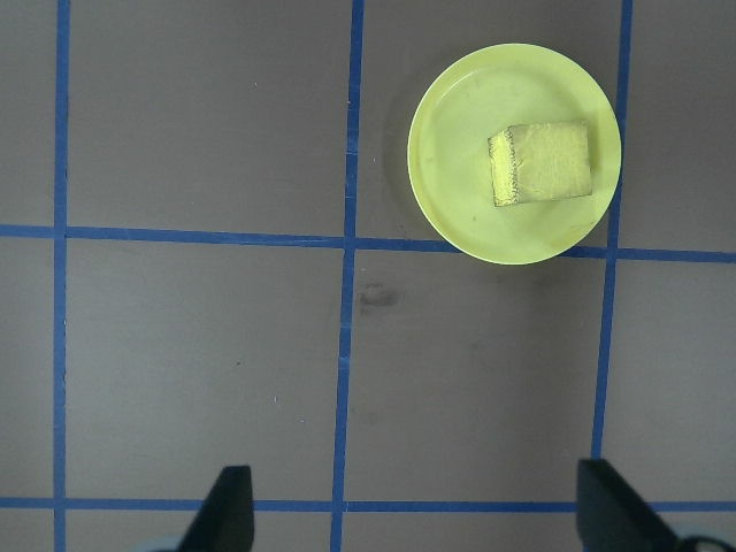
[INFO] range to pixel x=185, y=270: 457 mm
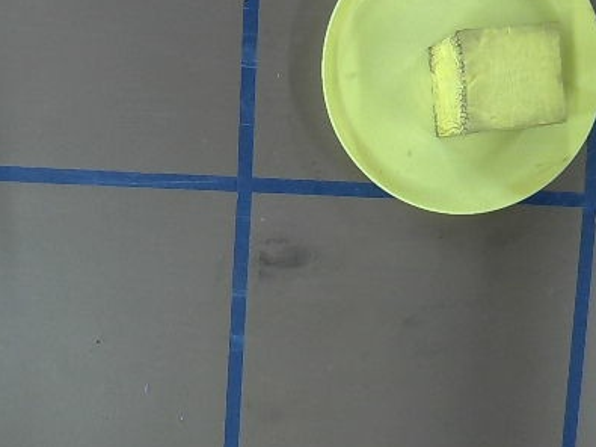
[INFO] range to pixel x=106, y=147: 452 mm
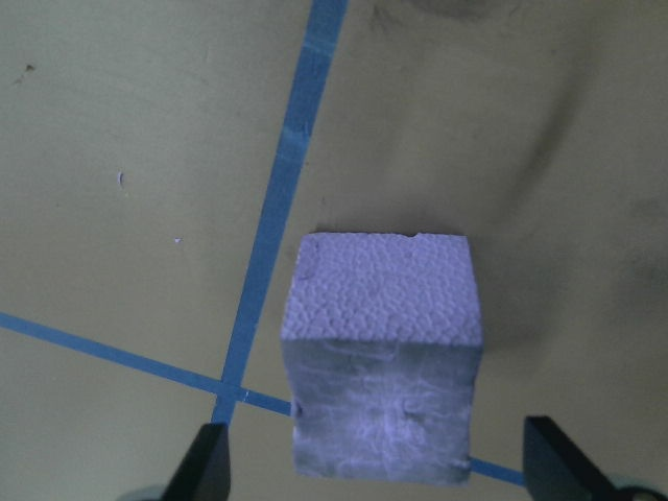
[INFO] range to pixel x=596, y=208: 162 mm
